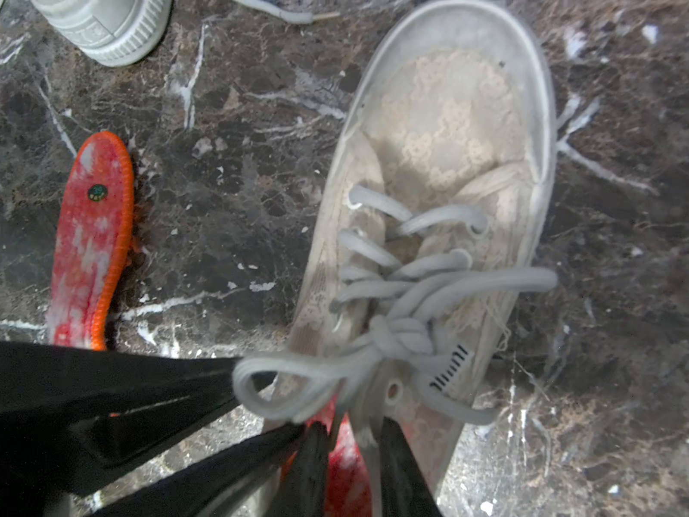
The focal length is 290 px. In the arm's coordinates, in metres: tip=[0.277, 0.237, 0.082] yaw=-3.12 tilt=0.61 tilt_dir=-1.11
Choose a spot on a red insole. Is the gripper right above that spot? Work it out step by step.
Red insole: at (347, 465)
Spot straight below the gripper: (355, 426)
Offset right in the picture ≈ -0.004 m
Offset up in the picture ≈ -0.015 m
Picture right, in the arm's axes = (cos(yaw), sin(yaw)) = (cos(-3.12), sin(-3.12)) = (-1.000, -0.022)
Picture up, in the arm's axes = (-sin(yaw), cos(yaw)) = (0.022, -1.000)
Move = offset right · picture right + offset up · picture up = -0.004 · (-1.000, -0.022) + (-0.015) · (0.022, -1.000) = (0.004, 0.015) m
Goal = tip + move = (0.277, 0.237) + (0.004, 0.015) = (0.281, 0.252) m
Distance to move = √(0.004² + 0.015²) = 0.016 m
Lined up (within 0.02 m)? 0.016 < 0.02, so yes
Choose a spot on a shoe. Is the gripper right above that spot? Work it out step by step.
Shoe: at (442, 146)
Spot straight below the gripper: (355, 426)
Offset right in the picture ≈ 0.030 m
Offset up in the picture ≈ 0.100 m
Picture right, in the arm's axes = (cos(yaw), sin(yaw)) = (cos(-3.12), sin(-3.12)) = (-1.000, -0.022)
Picture up, in the arm's axes = (-sin(yaw), cos(yaw)) = (0.022, -1.000)
Move = offset right · picture right + offset up · picture up = 0.030 · (-1.000, -0.022) + 0.100 · (0.022, -1.000) = (-0.028, -0.101) m
Goal = tip + move = (0.277, 0.237) + (-0.028, -0.101) = (0.249, 0.136) m
Distance to move = √((-0.028)² + (-0.101)²) = 0.105 m
Lined up (within 0.02 m)? 0.105 ≥ 0.02, so no
